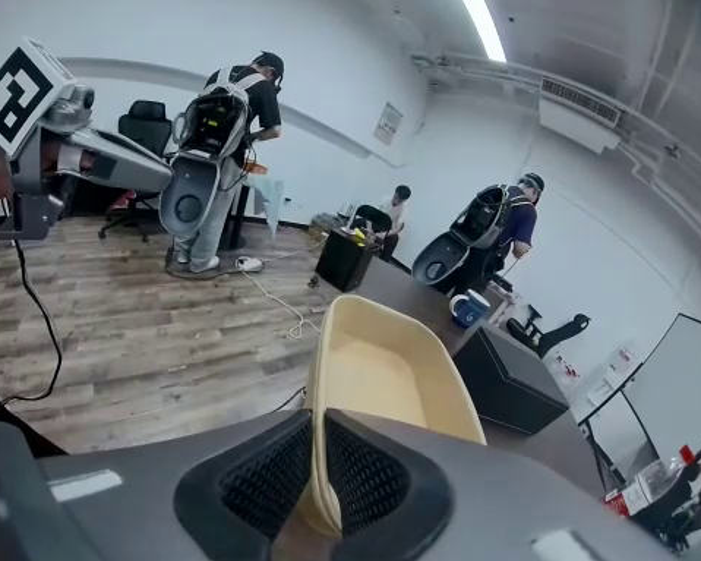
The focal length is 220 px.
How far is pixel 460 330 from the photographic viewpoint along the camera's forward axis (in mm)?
583

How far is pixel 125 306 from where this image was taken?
893 mm

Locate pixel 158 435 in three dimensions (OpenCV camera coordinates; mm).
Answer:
(-731, 604, 548)

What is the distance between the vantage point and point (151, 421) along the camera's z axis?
573mm

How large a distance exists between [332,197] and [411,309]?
3.160m

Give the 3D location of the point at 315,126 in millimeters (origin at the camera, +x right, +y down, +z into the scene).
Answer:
(-392, -1943, 2477)

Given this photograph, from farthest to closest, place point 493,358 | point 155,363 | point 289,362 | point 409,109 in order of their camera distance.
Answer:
1. point 409,109
2. point 289,362
3. point 155,363
4. point 493,358

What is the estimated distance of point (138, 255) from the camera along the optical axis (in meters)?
1.267

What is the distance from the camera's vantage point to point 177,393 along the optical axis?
72.9 cm

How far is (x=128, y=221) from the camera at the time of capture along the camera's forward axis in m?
1.476

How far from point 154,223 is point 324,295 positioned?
191.5 cm

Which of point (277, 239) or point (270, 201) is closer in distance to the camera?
point (270, 201)

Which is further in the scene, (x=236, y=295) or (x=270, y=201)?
(x=270, y=201)

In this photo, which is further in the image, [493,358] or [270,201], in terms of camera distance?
[270,201]

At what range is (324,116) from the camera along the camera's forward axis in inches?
94.98

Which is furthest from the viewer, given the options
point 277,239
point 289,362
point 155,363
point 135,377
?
point 277,239

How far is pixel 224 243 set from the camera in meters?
2.001

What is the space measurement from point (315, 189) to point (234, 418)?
299.8 cm

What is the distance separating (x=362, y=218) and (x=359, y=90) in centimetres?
173.5

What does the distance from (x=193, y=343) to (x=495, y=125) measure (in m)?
4.449

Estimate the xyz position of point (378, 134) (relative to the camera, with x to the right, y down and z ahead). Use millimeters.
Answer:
(465, -2215, 3072)

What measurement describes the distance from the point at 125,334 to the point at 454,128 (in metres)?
4.623

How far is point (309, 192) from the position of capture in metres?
3.046
